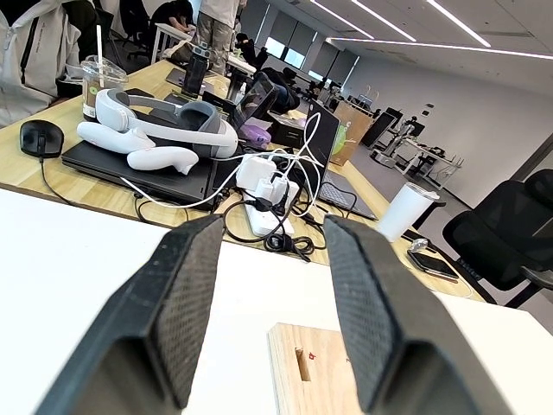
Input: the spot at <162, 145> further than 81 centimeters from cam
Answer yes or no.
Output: no
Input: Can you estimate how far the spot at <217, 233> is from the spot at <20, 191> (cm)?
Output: 43.6 centimeters
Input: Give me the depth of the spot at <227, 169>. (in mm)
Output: 633 millimeters
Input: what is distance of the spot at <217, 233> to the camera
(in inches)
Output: 3.7 inches
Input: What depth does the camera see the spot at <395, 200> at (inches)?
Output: 30.2 inches
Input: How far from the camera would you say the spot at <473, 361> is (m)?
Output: 0.046 meters
